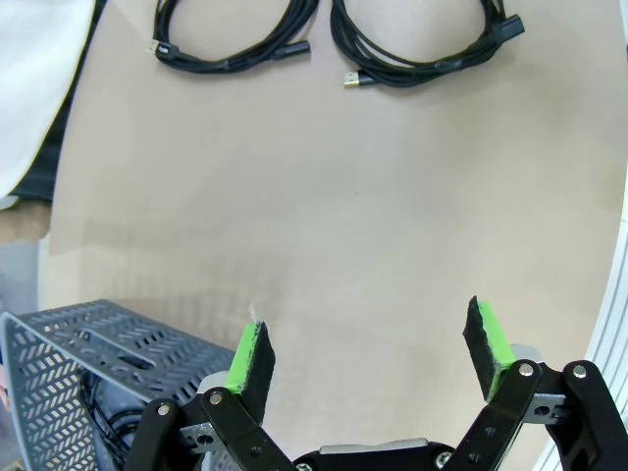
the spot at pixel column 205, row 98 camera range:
0.30 m
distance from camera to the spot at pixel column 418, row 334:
0.29 m
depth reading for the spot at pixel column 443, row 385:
0.28 m
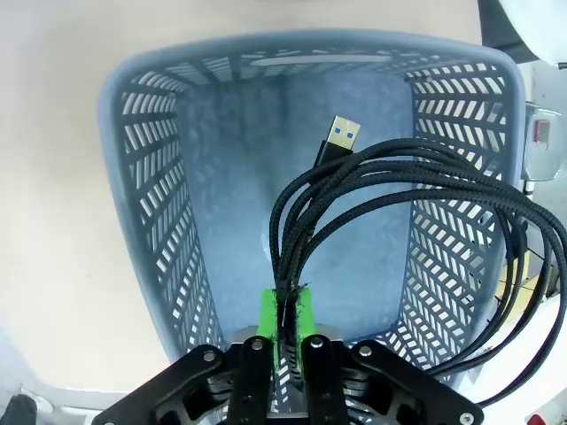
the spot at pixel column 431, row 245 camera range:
0.26 m
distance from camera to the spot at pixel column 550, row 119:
0.80 m
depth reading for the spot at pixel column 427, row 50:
0.13 m
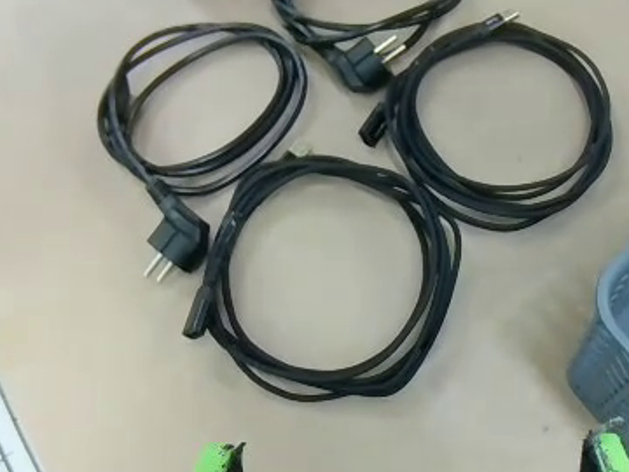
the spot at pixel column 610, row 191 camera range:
0.40 m
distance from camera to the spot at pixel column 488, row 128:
0.44 m
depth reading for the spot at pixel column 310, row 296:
0.41 m
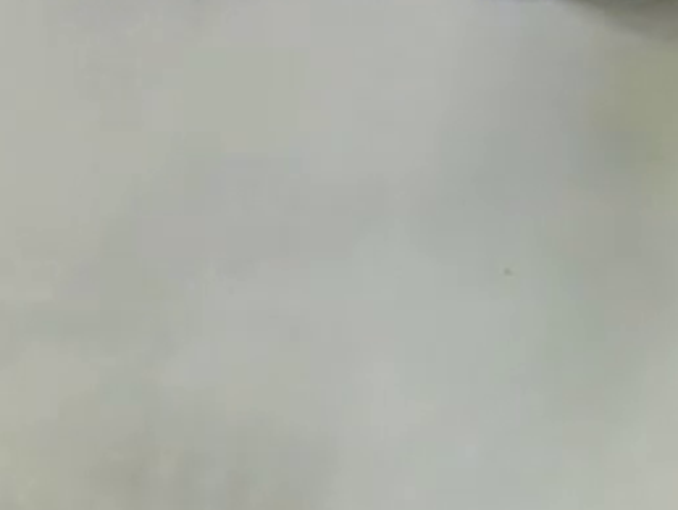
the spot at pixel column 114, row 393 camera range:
0.31 m
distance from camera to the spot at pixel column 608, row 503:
0.27 m
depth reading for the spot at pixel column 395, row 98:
0.30 m
